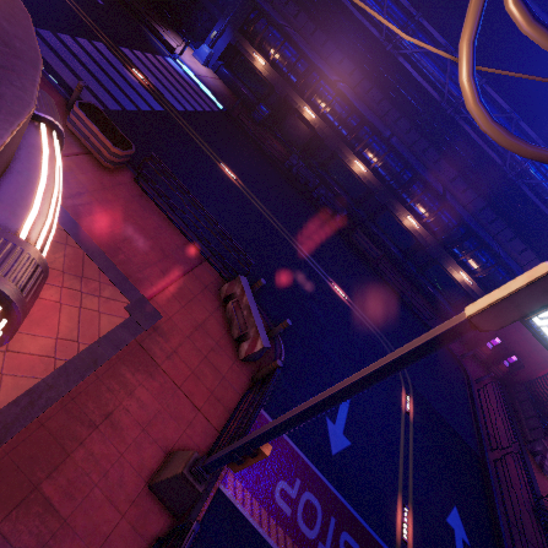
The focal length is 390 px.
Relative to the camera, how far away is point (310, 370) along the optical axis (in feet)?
45.2

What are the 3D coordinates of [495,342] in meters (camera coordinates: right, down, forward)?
(14.61, 4.54, 28.26)

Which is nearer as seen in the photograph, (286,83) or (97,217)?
(97,217)

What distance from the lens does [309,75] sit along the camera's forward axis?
26150 millimetres

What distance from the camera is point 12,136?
8.56 ft

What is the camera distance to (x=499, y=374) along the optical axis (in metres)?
28.2

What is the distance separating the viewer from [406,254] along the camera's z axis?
28806 mm

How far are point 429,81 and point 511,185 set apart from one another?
857cm

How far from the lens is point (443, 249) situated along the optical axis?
27.4 meters

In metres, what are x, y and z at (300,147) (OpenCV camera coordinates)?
(1.78, -9.08, 28.24)

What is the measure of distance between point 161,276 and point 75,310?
9.79 ft

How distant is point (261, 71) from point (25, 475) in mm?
27109

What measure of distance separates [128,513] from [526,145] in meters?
8.43

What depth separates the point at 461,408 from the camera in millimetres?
21379

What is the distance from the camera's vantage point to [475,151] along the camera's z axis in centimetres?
2620

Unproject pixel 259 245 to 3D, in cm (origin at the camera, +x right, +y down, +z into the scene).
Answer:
(-71, -122, 1668)

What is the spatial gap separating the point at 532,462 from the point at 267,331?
752 inches

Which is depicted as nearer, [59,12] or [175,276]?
[175,276]

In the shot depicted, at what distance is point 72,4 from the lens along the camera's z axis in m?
18.4

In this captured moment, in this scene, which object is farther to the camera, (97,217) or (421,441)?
(421,441)

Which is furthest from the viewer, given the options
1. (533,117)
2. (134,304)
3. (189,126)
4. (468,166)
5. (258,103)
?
(533,117)

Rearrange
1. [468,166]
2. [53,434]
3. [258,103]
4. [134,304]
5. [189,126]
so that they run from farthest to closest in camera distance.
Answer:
[258,103], [468,166], [189,126], [134,304], [53,434]

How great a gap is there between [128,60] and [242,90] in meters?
10.3
